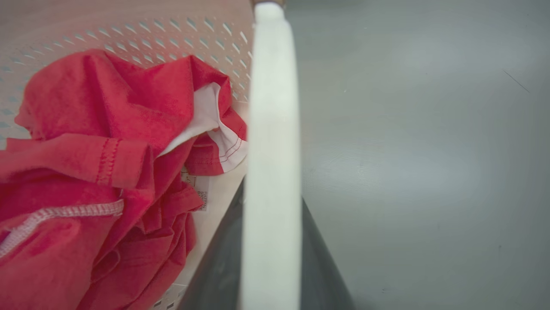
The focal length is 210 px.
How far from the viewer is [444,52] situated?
0.22 m

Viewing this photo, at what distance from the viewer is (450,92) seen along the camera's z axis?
210 millimetres

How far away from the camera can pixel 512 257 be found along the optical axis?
185 millimetres

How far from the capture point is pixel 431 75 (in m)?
0.21
